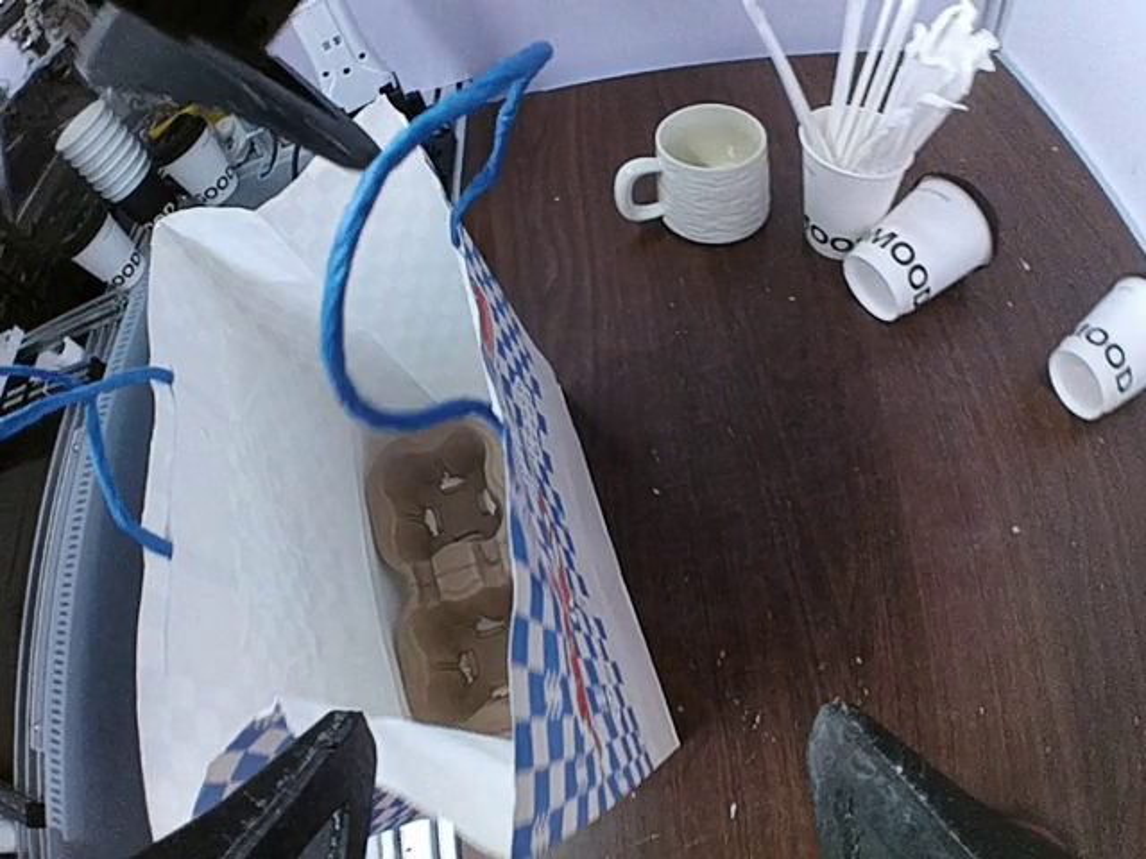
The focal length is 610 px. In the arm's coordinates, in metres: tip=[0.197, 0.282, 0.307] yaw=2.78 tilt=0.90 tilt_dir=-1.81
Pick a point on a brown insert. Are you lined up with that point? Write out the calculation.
Brown insert: at (436, 484)
Where the gripper would land if lowered straight down: (662, 723)
Gap right in the image: about -0.161 m
Gap up in the image: about 0.174 m
Image right, in the arm's axes = (cos(yaw), sin(yaw)) = (cos(2.78), sin(2.78)) = (-0.935, 0.354)
Image up, in the arm's axes = (-sin(yaw), cos(yaw)) = (-0.354, -0.935)
Move = gap right * image right + gap up * image up = -0.161 * (-0.935, 0.354) + 0.174 * (-0.354, -0.935) = (0.089, -0.220) m
Target = tip + move = (0.197, 0.282) + (0.089, -0.220) = (0.286, 0.062) m
Distance to move = sqrt(0.089^2 + (-0.220)^2) = 0.237 m
Lined up (within 0.02 m)? 0.237 >= 0.02, so no
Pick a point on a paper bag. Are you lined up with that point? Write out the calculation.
Paper bag: at (273, 607)
Where the gripper would land if lowered straight down: (662, 723)
Gap right in the image: about -0.154 m
Gap up in the image: about 0.045 m
Image right, in the arm's axes = (cos(yaw), sin(yaw)) = (cos(2.78), sin(2.78)) = (-0.935, 0.354)
Image up, in the arm's axes = (-sin(yaw), cos(yaw)) = (-0.354, -0.935)
Move = gap right * image right + gap up * image up = -0.154 * (-0.935, 0.354) + 0.045 * (-0.354, -0.935) = (0.128, -0.097) m
Target = tip + move = (0.197, 0.282) + (0.128, -0.097) = (0.325, 0.185) m
Distance to move = sqrt(0.128^2 + (-0.097)^2) = 0.161 m
Lined up (within 0.02 m)? 0.161 >= 0.02, so no
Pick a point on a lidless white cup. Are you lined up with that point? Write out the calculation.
Lidless white cup: at (937, 237)
Where the gripper would land if lowered straight down: (662, 723)
Gap right in the image: about 0.234 m
Gap up in the image: about 0.303 m
Image right, in the arm's axes = (cos(yaw), sin(yaw)) = (cos(2.78), sin(2.78)) = (-0.935, 0.354)
Image up, in the arm's axes = (-sin(yaw), cos(yaw)) = (-0.354, -0.935)
Move = gap right * image right + gap up * image up = 0.234 * (-0.935, 0.354) + 0.303 * (-0.354, -0.935) = (-0.326, -0.200) m
Target = tip + move = (0.197, 0.282) + (-0.326, -0.200) = (-0.129, 0.082) m
Distance to move = sqrt((-0.326)^2 + (-0.200)^2) = 0.382 m
Lined up (within 0.02 m)? 0.382 >= 0.02, so no
